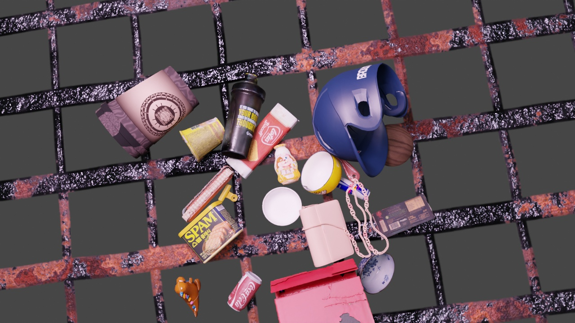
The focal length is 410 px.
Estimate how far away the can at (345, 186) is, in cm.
112.1
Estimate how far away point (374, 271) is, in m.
1.054
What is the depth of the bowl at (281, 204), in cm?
111.6
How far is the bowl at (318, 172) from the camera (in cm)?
110.2
